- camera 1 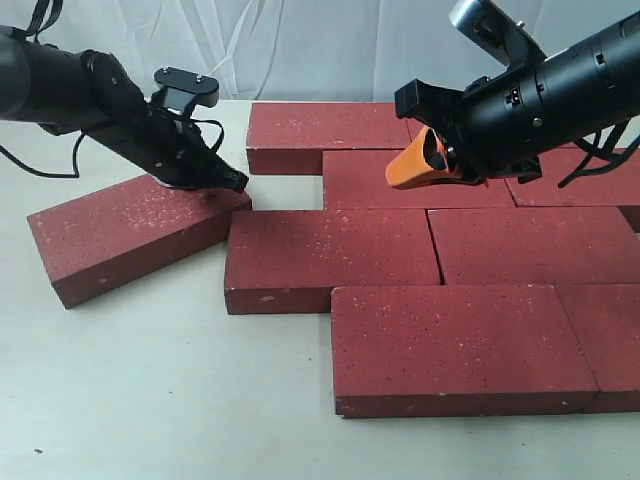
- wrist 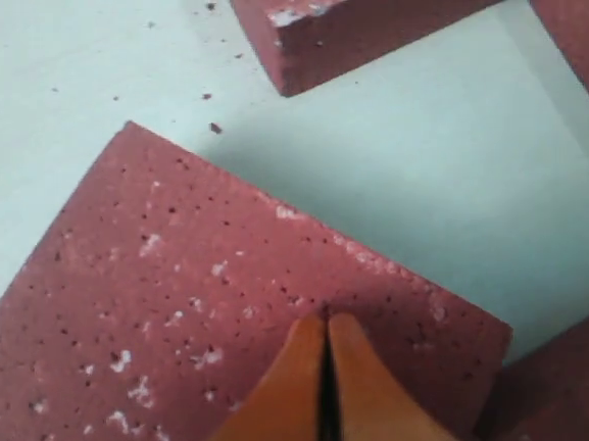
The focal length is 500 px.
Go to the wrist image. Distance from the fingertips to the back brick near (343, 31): 10.5 centimeters.
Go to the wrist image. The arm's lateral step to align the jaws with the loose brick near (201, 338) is 3.0 centimeters left.
